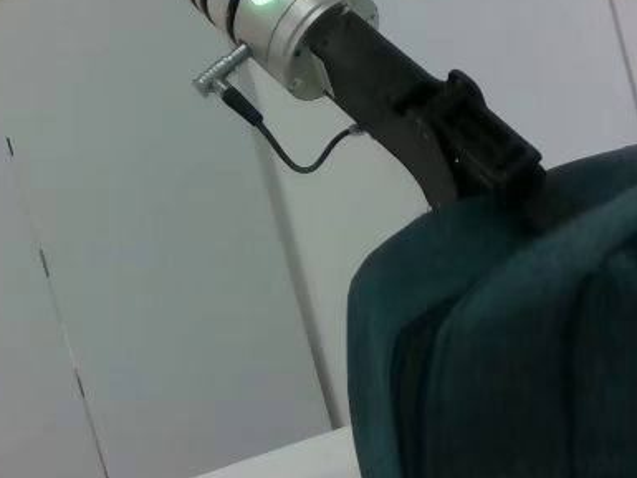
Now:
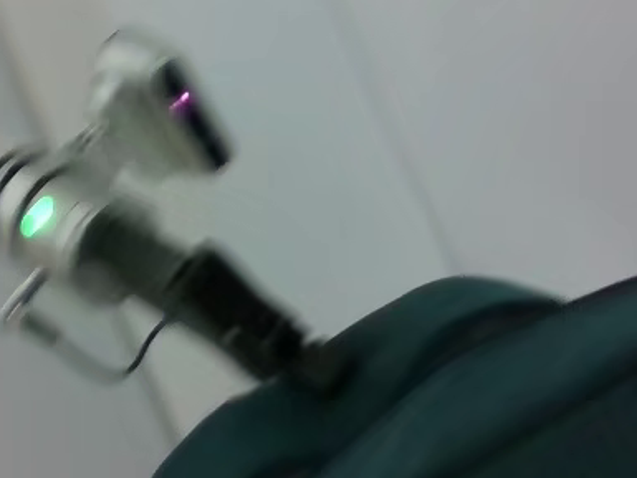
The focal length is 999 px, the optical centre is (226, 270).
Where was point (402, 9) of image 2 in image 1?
out of view
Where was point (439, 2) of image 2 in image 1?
out of view
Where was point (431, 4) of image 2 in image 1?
out of view
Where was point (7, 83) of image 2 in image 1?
out of view
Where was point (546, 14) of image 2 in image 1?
out of view
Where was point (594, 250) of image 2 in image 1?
out of view
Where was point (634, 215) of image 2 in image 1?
out of view
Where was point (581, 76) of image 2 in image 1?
out of view
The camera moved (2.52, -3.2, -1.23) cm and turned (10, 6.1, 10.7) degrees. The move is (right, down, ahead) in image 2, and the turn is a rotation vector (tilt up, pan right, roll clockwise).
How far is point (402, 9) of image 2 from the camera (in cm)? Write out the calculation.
Same point in image 1: out of view, so can't triangulate
Depth by eye ≈ 70.6 cm
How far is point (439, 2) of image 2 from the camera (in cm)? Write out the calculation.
Same point in image 1: out of view, so can't triangulate
Depth by eye ≈ 67.8 cm
